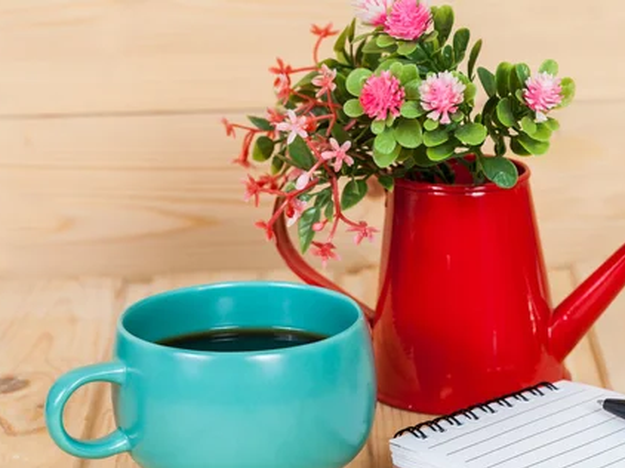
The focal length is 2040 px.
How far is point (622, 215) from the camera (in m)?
1.23
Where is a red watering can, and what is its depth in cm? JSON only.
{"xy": [483, 291], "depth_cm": 93.9}
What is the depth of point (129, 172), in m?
1.21
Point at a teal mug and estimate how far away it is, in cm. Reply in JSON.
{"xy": [233, 391], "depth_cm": 81.1}
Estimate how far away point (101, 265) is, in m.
1.23
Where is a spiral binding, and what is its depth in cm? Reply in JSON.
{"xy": [474, 409], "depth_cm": 90.7}
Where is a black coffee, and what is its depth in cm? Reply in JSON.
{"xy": [242, 339], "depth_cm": 88.0}
